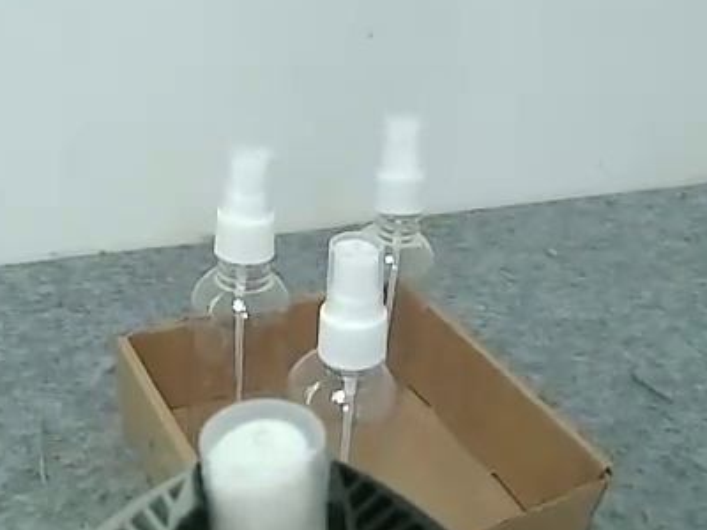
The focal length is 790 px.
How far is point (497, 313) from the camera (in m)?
0.483
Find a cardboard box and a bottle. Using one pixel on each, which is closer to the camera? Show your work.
Cardboard box: at (490, 461), depth: about 37.1 cm
Bottle: at (239, 302), depth: about 30.6 cm
Depths: 30.6 < 37.1
Answer: bottle
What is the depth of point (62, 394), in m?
0.384
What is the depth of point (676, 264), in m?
0.556
